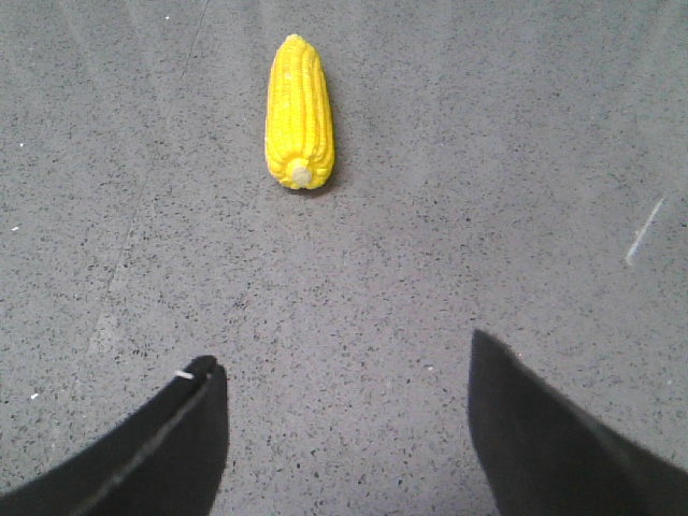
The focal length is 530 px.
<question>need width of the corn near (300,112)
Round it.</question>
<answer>5 centimeters</answer>
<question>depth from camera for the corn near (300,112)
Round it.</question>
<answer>38 centimeters</answer>
